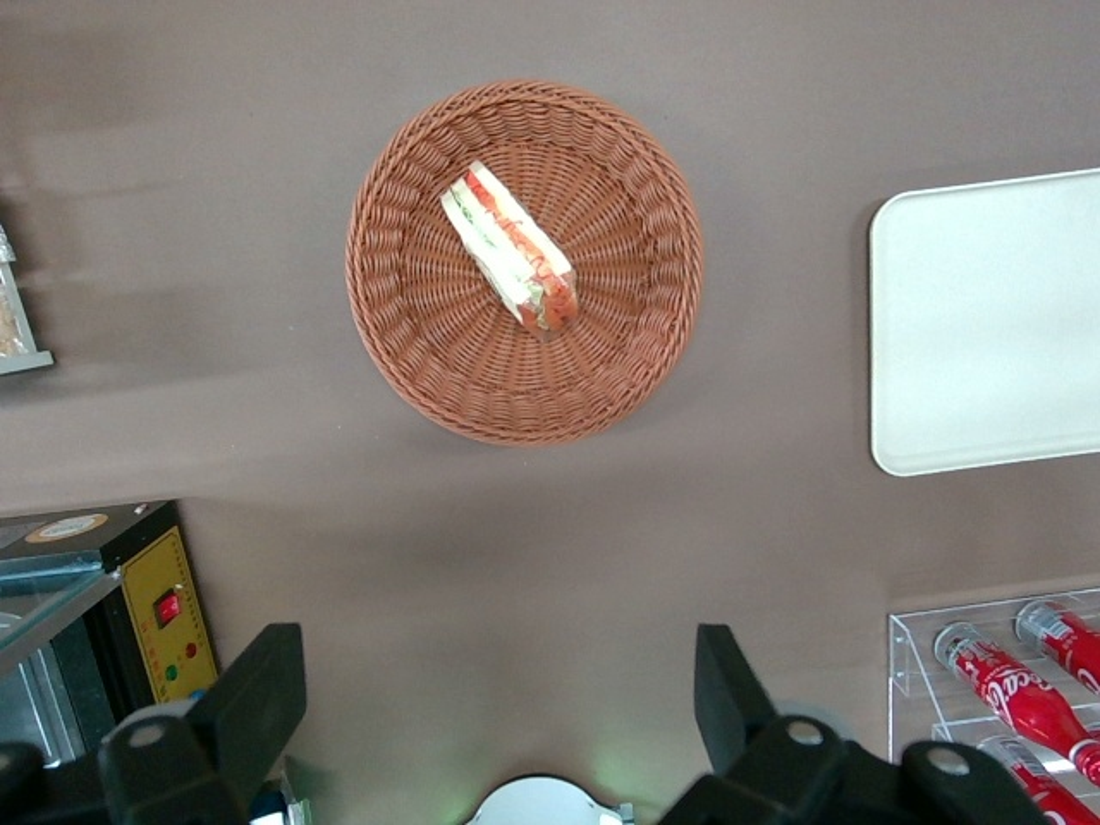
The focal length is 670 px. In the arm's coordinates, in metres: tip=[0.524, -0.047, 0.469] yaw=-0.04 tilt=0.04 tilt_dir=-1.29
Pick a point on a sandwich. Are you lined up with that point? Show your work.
Sandwich: pixel (509, 248)
Going straight down, the gripper lands at: (531, 376)
Gap right in the image ≈ -0.012 m
Gap up in the image ≈ 0.109 m
Image right, in the arm's axes = (cos(yaw), sin(yaw)) = (cos(-0.04), sin(-0.04)) = (0.999, -0.040)
Image up, in the arm's axes = (-sin(yaw), cos(yaw)) = (0.040, 0.999)
Move = gap right × image right + gap up × image up = -0.012 × (0.999, -0.040) + 0.109 × (0.040, 0.999) = (-0.008, 0.109) m
New position = tip + move = (0.524, -0.047) + (-0.008, 0.109) = (0.516, 0.062) m
Distance to move = √((-0.008)² + 0.109²) = 0.109 m
Lined up (within 0.02 m)? 0.109 ≥ 0.02, so no
